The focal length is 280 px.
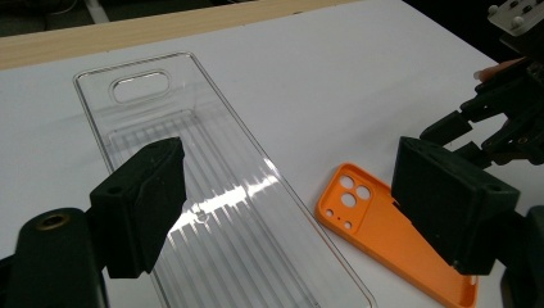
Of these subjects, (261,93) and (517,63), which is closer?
(517,63)

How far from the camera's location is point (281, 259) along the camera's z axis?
233 millimetres

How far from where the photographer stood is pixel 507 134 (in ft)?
0.65

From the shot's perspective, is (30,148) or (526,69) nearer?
(526,69)

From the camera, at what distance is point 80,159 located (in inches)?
9.97

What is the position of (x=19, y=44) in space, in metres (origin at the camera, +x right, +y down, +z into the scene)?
(-0.320, -0.140, 0.351)

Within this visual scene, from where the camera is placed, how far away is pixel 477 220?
68 mm

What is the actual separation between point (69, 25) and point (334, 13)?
140.8cm

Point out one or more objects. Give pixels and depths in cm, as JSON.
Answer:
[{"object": "case", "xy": [391, 236], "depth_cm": 26.3}]

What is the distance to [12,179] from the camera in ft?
0.76

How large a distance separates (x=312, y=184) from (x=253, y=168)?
0.06 metres

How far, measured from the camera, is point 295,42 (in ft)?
1.41

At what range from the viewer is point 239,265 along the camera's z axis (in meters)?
0.22

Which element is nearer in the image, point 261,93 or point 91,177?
point 91,177

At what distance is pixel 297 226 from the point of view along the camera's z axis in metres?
0.25

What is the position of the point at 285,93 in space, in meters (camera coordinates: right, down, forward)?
(0.017, -0.078, 0.358)

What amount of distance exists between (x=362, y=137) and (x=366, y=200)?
0.09m
